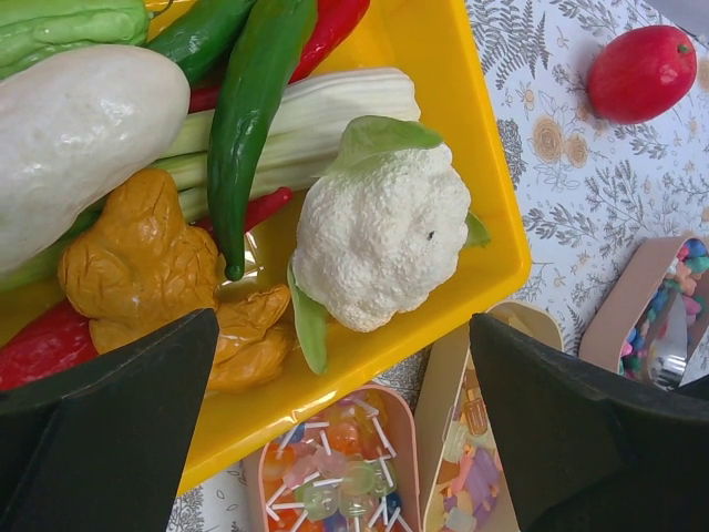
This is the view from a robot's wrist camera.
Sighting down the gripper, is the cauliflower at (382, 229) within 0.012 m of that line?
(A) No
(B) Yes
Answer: (A)
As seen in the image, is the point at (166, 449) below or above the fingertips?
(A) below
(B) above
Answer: (A)
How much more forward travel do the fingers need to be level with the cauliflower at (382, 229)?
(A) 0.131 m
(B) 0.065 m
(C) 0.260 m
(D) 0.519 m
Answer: (B)
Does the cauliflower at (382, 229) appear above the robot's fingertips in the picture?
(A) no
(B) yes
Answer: (B)
